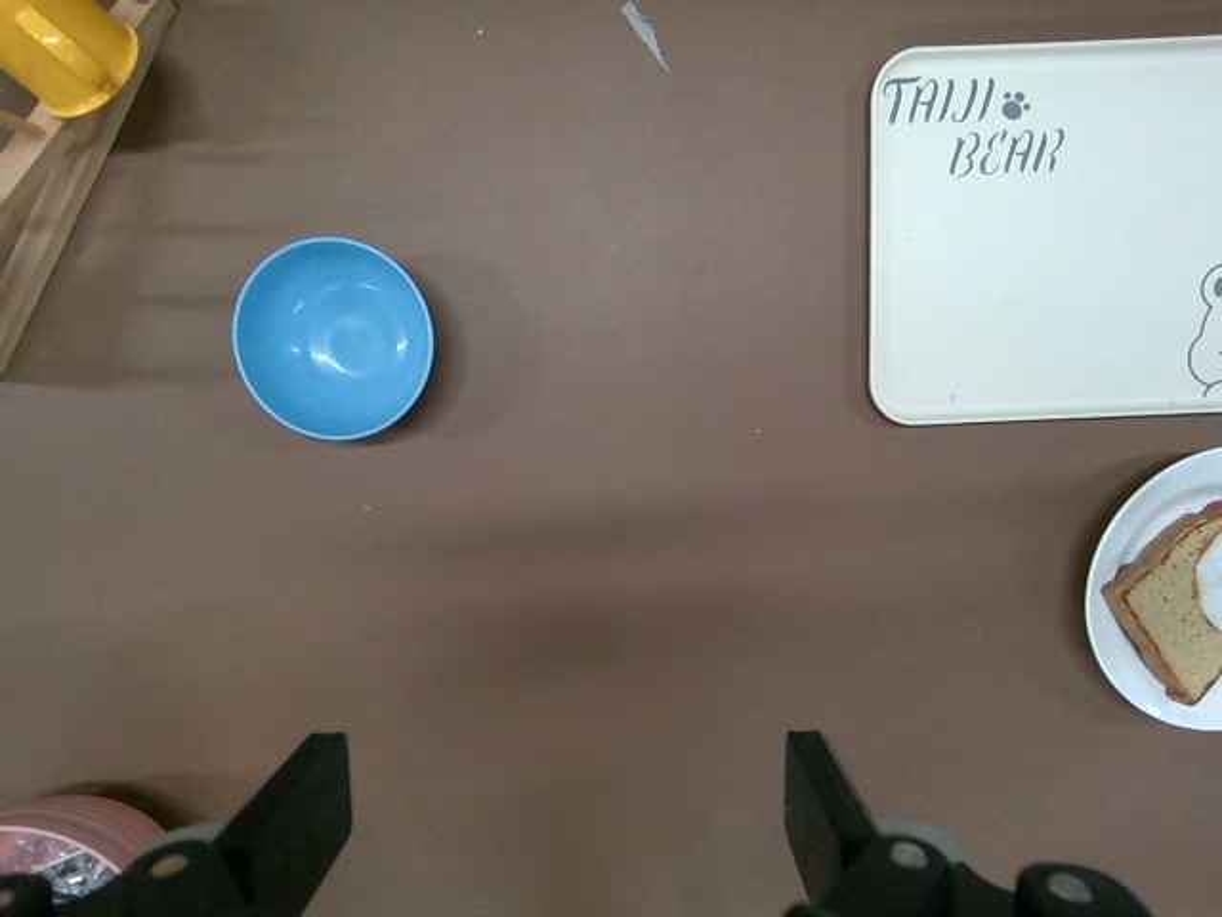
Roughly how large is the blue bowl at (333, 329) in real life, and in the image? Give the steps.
Physical size ~ 13.5 cm
Edge pixels: (333, 237), (333, 438)
Size in the image = 438 - 237 = 201 px
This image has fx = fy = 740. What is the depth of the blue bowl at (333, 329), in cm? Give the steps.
Depth = focal length * physical size / size in the image = 740 * 13.5 / 201 = 49.7 cm
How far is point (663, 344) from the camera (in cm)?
54.7
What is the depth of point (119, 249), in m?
0.531
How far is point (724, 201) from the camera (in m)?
0.534
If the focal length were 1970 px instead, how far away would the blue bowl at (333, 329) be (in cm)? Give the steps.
Depth = focal length * physical size / size in the image = 1970 * 13.5 / 201 = 132.3 cm
